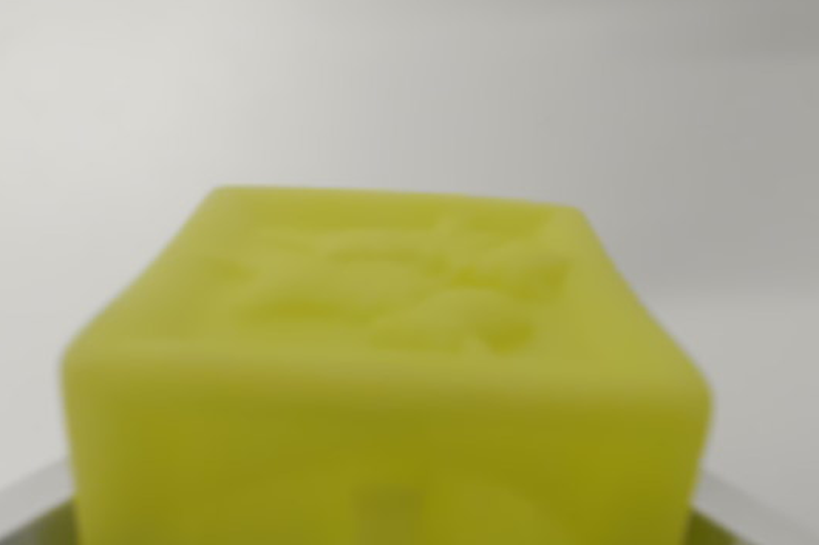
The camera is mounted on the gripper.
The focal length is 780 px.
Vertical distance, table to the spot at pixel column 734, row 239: 0 cm
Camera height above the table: 36 cm
